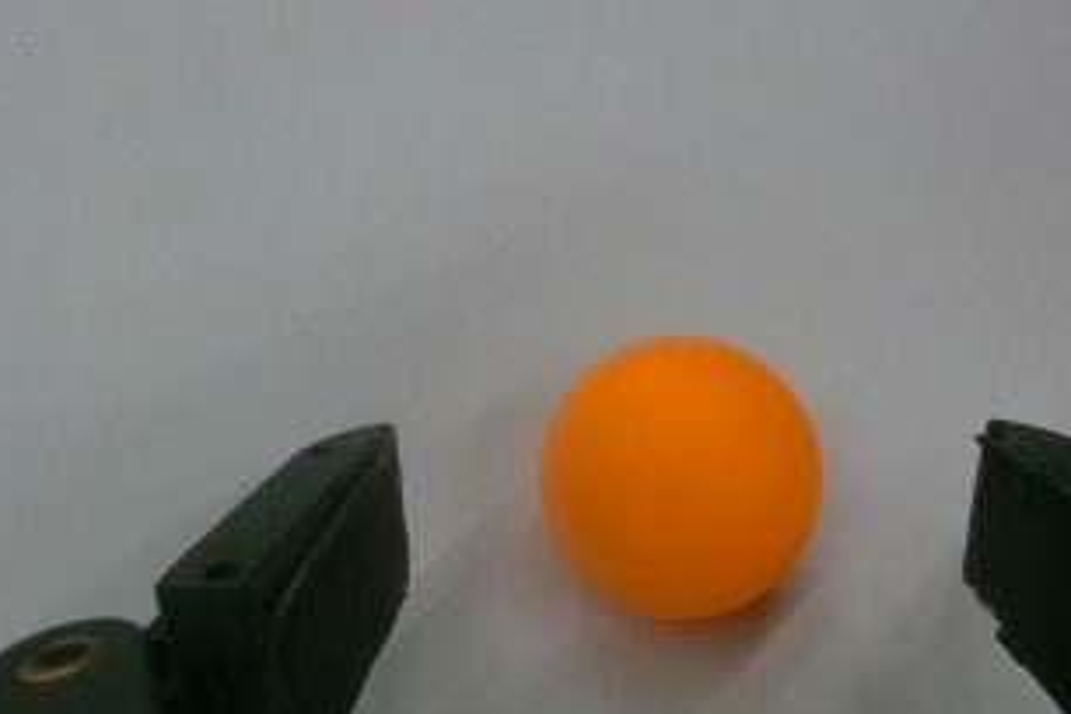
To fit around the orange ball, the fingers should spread 3.7 centimetres.
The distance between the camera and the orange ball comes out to 9.4 centimetres.
